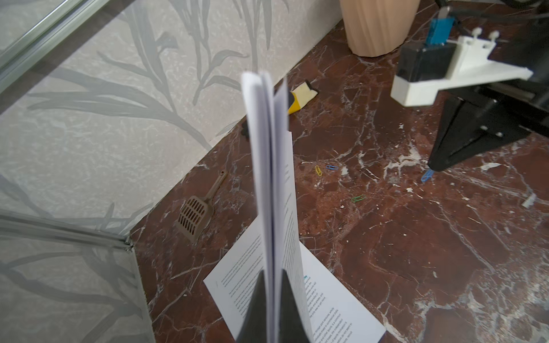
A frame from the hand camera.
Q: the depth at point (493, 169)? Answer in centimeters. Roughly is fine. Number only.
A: 34
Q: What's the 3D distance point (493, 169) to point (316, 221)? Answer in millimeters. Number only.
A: 321
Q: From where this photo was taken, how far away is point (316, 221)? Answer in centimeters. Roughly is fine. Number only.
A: 41
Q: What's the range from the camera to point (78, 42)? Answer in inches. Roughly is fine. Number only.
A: 14
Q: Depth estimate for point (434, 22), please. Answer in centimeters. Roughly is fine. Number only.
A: 16
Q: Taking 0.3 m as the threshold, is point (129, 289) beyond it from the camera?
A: Yes
